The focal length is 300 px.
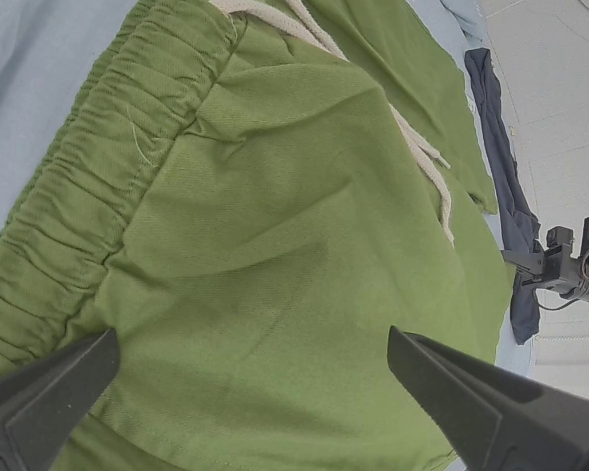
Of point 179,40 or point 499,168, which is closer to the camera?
point 179,40

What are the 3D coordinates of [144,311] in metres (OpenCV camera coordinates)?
(-0.045, 0.024, 0.083)

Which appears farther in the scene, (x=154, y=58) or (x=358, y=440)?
(x=358, y=440)

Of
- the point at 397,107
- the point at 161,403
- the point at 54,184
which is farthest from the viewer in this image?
the point at 397,107

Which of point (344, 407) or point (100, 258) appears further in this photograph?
point (344, 407)

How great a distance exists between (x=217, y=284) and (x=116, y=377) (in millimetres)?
44

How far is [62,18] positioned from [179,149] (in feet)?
0.226

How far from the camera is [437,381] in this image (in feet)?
0.250

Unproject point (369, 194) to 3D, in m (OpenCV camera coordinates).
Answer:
(0.033, -0.017, 0.126)

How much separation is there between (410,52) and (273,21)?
18.3cm

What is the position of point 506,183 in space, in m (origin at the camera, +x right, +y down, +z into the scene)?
(0.443, -0.093, 0.546)

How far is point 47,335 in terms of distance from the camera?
2.62 inches

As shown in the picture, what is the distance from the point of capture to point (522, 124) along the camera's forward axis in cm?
83.8

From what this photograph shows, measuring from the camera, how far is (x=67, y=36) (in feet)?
0.227

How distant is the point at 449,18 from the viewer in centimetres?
57.2

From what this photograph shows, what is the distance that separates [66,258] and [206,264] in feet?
0.137

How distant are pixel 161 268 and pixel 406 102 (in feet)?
0.597

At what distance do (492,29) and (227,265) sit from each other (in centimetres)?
145.6

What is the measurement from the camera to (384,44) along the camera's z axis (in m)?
0.172

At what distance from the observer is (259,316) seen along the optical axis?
3.93 inches

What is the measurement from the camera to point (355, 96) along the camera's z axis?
0.112m

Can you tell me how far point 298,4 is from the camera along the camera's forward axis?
119mm

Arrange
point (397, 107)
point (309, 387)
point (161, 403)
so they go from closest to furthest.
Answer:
point (161, 403) → point (309, 387) → point (397, 107)
